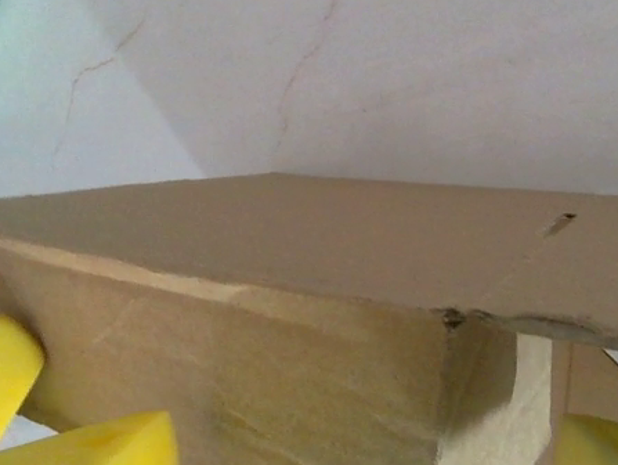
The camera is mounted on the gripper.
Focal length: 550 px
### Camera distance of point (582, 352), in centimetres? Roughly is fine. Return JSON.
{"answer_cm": 20}

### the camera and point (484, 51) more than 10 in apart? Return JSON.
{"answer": false}

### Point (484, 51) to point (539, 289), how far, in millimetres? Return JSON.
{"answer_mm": 154}

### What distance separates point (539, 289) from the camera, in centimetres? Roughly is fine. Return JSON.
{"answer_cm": 7}

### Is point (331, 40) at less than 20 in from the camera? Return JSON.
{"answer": true}

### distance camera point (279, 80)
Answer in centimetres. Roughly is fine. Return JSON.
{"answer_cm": 26}

